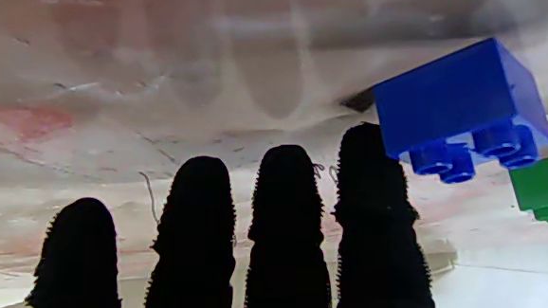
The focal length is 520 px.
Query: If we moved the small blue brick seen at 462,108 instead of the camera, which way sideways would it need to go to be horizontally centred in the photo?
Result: Left.
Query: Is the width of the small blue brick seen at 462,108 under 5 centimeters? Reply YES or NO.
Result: YES.
